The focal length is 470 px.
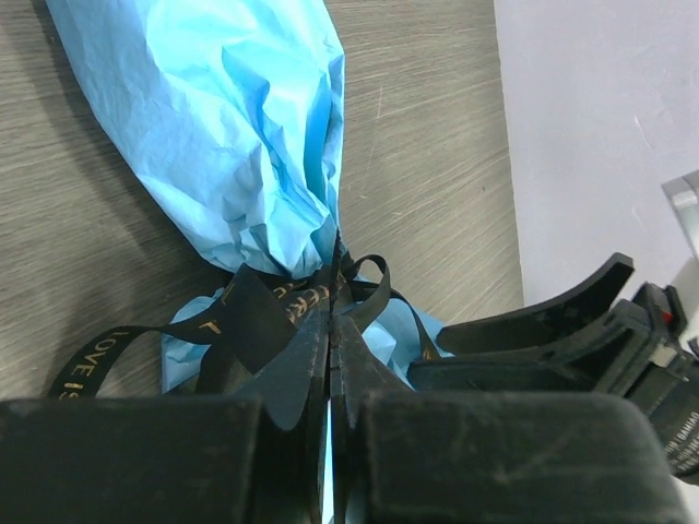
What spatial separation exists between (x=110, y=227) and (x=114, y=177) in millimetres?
26

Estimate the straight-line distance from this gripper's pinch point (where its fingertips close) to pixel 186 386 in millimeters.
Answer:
117

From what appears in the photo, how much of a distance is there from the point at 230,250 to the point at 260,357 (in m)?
0.074

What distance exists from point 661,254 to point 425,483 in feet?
2.128

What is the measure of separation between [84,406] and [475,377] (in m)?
0.234

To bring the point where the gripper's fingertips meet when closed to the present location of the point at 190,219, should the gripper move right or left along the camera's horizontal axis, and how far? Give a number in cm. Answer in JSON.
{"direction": "left", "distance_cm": 7.1}

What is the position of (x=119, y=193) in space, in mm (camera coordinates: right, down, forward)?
(-122, -36, 246)

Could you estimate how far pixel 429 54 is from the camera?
44.6 centimetres

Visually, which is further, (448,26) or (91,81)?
(448,26)

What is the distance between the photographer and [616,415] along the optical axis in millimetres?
34

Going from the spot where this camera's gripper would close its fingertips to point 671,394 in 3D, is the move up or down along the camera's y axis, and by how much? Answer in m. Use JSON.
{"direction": "down", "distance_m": 0.042}

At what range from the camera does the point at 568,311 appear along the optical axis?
0.889 feet

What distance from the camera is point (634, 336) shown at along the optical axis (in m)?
0.198

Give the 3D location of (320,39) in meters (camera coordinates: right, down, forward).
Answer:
(-0.015, -0.112, 0.238)

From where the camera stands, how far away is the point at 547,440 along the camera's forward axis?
32mm

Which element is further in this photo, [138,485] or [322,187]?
[322,187]

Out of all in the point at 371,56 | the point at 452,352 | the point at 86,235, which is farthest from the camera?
the point at 371,56

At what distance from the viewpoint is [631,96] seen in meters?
0.519

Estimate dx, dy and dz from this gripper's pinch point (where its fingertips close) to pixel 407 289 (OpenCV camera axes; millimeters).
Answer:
(62, 7, 297)

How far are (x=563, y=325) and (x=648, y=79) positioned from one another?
1.240 ft

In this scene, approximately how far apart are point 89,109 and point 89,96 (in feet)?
0.094

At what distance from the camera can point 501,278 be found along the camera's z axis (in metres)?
0.596

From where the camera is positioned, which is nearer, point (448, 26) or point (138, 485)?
point (138, 485)

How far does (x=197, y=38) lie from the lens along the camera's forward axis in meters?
0.200

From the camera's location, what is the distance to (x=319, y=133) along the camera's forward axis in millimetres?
241

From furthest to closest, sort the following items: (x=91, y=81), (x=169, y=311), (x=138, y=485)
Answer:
(x=169, y=311)
(x=91, y=81)
(x=138, y=485)

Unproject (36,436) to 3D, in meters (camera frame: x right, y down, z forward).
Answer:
(-0.021, 0.012, 0.031)
